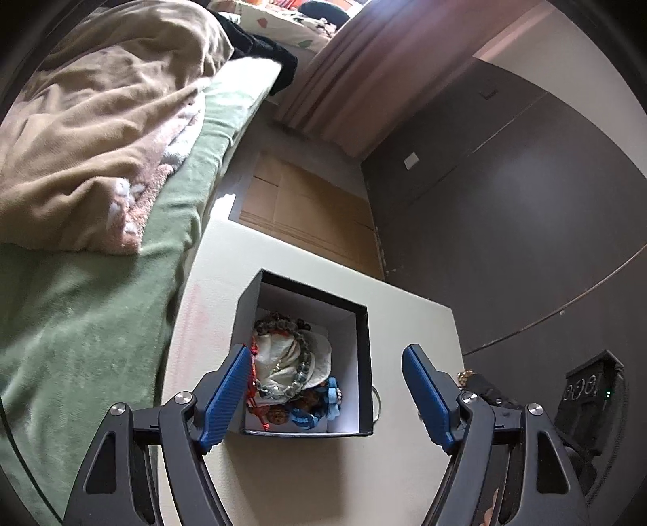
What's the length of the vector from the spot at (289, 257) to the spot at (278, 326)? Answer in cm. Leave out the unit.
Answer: 10.8
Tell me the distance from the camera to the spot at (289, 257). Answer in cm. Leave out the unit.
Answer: 27.8
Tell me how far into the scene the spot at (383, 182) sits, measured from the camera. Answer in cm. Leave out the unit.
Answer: 135.1
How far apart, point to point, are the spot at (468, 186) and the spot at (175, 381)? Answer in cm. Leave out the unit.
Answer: 107.6
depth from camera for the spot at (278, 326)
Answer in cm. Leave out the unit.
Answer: 18.9
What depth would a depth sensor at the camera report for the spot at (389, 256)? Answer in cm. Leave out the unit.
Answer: 115.4
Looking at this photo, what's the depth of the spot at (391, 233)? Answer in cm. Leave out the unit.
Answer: 118.3
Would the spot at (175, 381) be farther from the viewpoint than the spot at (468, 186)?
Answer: nope
